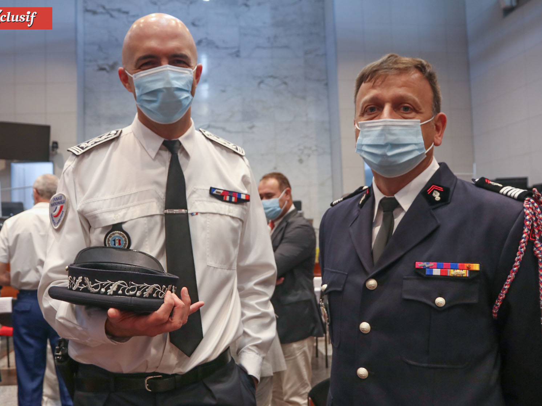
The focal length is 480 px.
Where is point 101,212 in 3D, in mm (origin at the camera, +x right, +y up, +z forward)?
(-512, -30, 1444)

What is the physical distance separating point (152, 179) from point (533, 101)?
31.2ft

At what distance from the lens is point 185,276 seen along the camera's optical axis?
4.66 feet

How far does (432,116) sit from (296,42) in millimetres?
9909

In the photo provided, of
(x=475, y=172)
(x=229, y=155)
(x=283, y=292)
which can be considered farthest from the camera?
(x=475, y=172)

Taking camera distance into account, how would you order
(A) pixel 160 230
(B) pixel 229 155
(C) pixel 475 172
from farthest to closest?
1. (C) pixel 475 172
2. (B) pixel 229 155
3. (A) pixel 160 230

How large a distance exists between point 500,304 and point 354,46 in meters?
9.94

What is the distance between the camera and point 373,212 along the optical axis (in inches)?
59.1

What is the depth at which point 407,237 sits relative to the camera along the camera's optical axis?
1337 millimetres

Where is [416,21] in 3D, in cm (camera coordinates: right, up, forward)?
(327, 407, 1078)

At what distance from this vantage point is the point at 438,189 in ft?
4.54

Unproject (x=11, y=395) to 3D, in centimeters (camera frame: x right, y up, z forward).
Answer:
(-231, -171, 424)

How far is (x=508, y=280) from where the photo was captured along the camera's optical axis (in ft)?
3.88

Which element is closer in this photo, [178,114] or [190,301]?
[190,301]

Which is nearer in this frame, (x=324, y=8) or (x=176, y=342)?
(x=176, y=342)

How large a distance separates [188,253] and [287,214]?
2.28 m

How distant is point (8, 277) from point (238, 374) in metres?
2.82

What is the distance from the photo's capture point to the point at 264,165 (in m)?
10.6

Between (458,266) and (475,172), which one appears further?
(475,172)

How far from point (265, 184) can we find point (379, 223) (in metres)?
2.39

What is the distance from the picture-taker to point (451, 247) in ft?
4.21

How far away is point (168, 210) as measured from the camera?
4.86ft

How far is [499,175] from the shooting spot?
10.1 m
